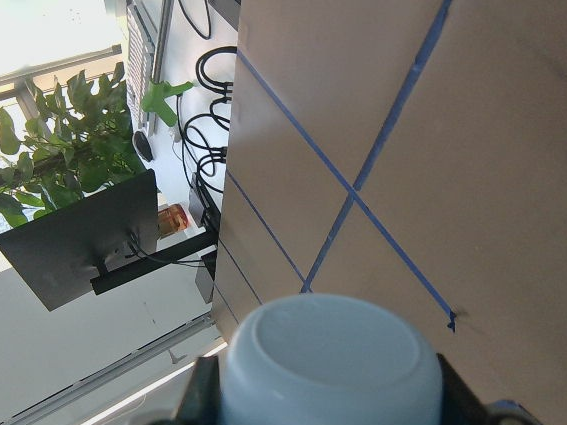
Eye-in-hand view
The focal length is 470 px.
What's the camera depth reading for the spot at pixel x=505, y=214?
33.9 centimetres.
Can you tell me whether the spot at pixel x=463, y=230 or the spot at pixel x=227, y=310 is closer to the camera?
The spot at pixel x=463, y=230.
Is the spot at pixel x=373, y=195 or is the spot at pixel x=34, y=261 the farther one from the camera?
The spot at pixel x=34, y=261.
